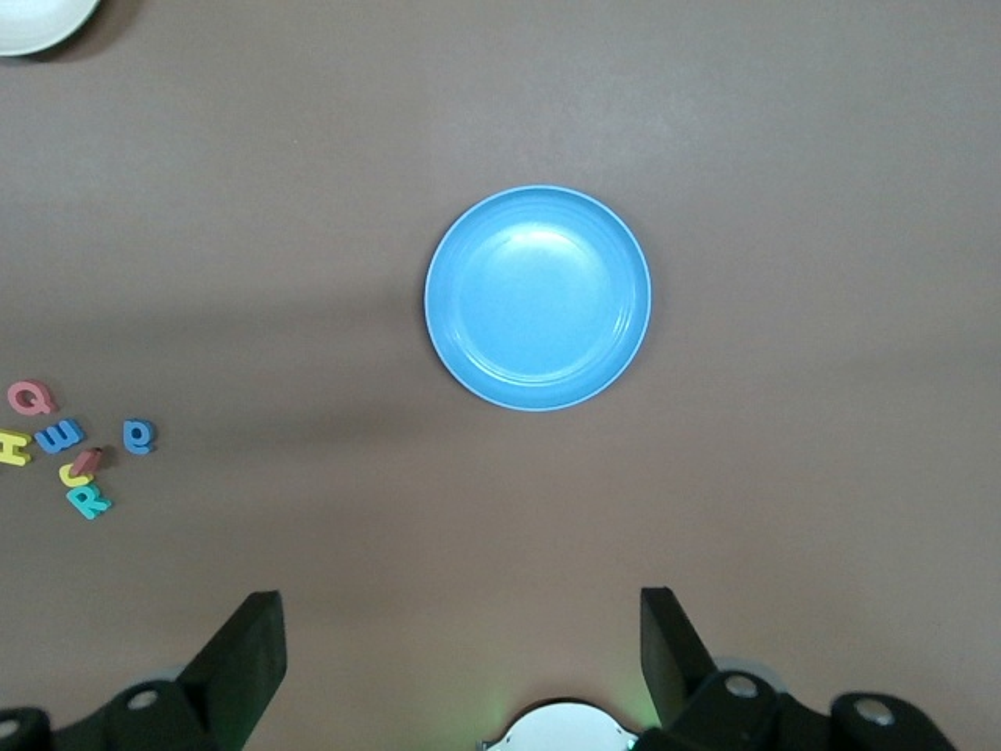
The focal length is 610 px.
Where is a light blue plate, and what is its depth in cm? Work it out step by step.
Pixel: (537, 298)
Opposite edges: (423, 298), (651, 298)
Apparent size = 651 − 423 = 228 px
Physical size ≈ 19.9 cm
Distance = focal length × physical size ÷ apparent size = 610 × 19.9 ÷ 228 = 53.2 cm
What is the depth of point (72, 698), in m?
0.655
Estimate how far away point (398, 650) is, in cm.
65.0
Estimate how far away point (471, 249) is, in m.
0.531
